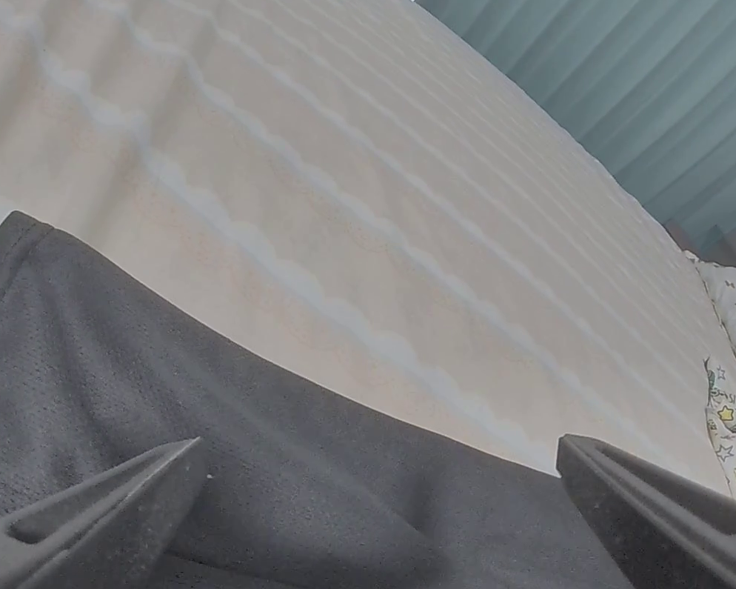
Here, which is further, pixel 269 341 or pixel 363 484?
pixel 269 341

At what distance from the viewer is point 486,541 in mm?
147

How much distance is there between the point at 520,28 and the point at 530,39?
5.4cm

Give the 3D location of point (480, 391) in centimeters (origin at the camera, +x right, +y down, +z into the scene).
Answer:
(6.3, 5.5, 21.0)

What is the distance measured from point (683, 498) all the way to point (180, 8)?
403mm

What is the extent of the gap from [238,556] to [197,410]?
4.6cm

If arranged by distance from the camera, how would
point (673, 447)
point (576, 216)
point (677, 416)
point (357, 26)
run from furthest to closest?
1. point (576, 216)
2. point (357, 26)
3. point (677, 416)
4. point (673, 447)

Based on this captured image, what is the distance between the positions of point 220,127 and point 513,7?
1.406 m

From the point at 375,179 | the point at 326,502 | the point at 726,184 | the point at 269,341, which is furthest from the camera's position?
the point at 726,184

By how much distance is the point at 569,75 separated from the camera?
46.36 inches

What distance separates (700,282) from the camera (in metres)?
1.035

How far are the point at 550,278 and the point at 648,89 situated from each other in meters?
1.370

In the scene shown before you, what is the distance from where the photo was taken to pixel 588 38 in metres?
1.069

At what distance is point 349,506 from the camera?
128mm

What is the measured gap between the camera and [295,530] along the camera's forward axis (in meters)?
0.112

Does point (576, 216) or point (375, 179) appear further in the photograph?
point (576, 216)

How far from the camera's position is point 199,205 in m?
0.171

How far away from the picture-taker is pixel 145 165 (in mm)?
163

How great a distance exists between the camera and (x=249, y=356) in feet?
0.471

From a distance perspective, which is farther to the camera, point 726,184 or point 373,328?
point 726,184

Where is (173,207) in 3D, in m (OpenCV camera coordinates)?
(-0.090, -0.039, 0.163)

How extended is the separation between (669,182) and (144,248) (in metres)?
1.820

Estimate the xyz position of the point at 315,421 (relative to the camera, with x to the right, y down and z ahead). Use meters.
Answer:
(-0.020, 0.047, 0.140)
